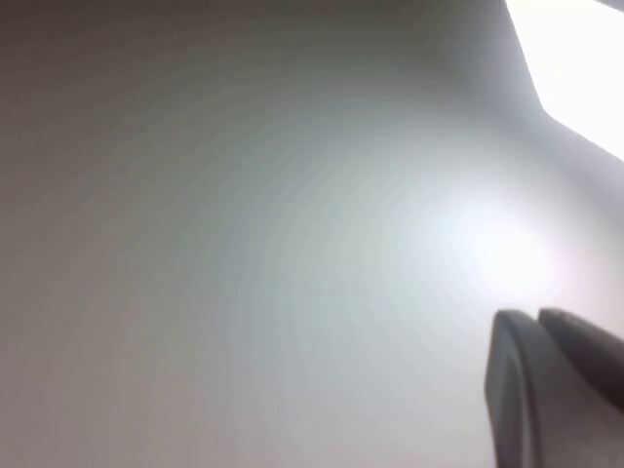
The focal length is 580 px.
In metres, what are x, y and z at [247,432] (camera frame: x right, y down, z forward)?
(-0.082, 0.279, 0.857)

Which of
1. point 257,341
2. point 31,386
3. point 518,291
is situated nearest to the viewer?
point 31,386

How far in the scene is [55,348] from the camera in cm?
82.1

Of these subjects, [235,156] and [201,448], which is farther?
[235,156]

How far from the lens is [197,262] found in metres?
0.941

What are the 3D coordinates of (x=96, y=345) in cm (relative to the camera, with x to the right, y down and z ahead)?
(-29.5, 14.9, 83.9)

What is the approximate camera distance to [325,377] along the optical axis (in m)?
0.927

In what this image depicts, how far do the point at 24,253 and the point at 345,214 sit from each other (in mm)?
530

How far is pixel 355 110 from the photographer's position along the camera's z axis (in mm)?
1184

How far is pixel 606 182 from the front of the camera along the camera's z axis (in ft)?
4.322

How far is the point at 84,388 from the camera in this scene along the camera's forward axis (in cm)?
81.1

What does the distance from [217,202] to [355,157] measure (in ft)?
0.974

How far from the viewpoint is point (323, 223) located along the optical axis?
3.434 feet

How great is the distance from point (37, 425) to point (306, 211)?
0.535 metres

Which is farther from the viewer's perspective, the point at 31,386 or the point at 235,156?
the point at 235,156

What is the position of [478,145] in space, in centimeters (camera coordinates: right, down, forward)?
(36.9, -20.1, 124.7)

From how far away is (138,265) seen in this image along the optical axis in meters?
0.907

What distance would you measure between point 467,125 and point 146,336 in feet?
2.640

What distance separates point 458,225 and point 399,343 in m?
0.288

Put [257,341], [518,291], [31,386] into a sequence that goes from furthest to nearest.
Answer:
[518,291] > [257,341] > [31,386]

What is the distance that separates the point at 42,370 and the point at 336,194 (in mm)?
566

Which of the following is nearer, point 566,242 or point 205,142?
point 205,142

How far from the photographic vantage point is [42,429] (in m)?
0.775
